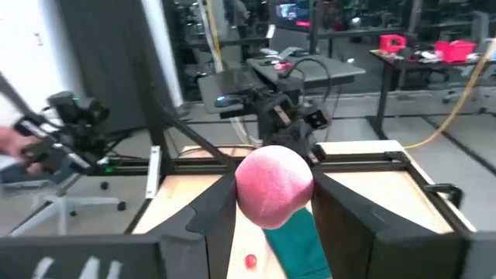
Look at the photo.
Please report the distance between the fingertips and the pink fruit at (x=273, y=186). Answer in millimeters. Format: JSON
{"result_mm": 12}
